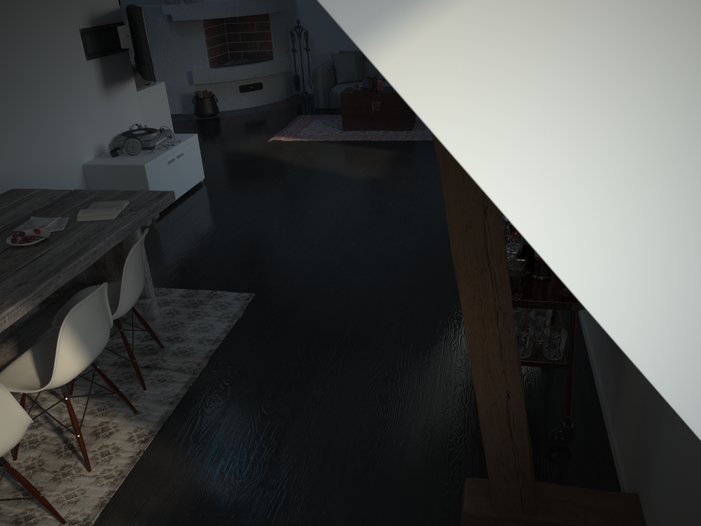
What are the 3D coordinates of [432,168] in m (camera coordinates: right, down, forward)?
(0.86, -0.99, 6.35)

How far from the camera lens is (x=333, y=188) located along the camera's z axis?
235 inches

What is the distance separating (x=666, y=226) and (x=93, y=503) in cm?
248

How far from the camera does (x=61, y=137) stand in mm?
5072

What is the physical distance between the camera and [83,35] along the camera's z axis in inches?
208

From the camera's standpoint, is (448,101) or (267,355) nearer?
(448,101)

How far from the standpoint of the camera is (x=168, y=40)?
925 centimetres

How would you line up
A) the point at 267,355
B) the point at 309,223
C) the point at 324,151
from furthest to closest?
the point at 324,151 > the point at 309,223 > the point at 267,355

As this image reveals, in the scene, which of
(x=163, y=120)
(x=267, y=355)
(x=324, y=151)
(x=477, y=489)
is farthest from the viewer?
(x=324, y=151)

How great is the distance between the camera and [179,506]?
2.47 metres

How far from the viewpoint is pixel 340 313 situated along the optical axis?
12.4 feet

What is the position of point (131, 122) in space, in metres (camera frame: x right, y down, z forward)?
(-2.19, -1.40, 6.06)

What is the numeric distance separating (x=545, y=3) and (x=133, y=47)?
5978mm

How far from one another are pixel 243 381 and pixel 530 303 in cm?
160

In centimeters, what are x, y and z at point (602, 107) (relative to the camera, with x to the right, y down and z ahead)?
(31, -19, 75)

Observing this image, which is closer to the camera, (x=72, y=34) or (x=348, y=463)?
(x=348, y=463)

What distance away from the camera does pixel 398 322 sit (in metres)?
3.64

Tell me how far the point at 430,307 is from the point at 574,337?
4.62ft

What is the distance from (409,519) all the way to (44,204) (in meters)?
2.73

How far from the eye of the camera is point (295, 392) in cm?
309

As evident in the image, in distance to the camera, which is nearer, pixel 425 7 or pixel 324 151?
pixel 425 7

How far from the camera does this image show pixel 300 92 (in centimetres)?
1061

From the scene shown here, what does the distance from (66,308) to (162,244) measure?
1.79 meters
